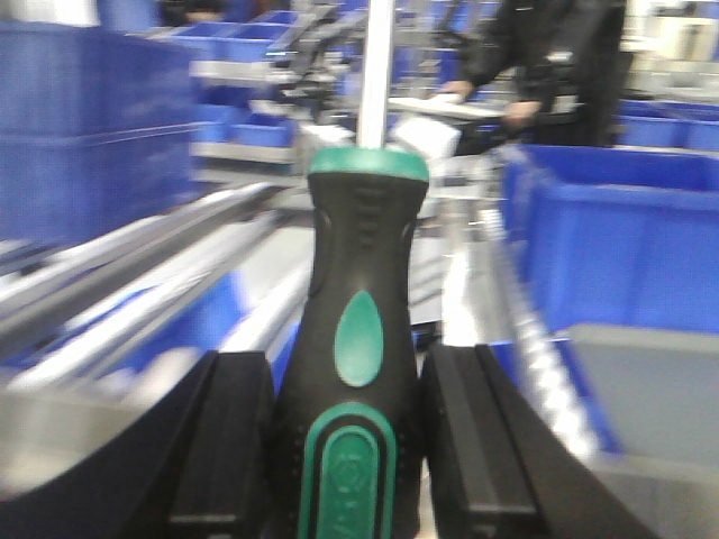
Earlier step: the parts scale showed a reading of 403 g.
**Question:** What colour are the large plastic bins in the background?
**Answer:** The bins are blue.

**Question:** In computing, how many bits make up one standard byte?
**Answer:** A standard byte is made up of eight bits.

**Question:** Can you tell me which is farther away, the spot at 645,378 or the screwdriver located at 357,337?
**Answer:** Checking the spot at 645,378 against the screwdriver located at 357,337, the farther from the camera turns out to be the spot at 645,378.

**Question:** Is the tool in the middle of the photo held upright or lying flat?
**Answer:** It is held upright, with its handle at the bottom and its shaft pointing up.

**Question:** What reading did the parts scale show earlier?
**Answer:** 403 g

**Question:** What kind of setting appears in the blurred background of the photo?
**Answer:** It looks like a workshop or storage area with metal rails and plastic bins.

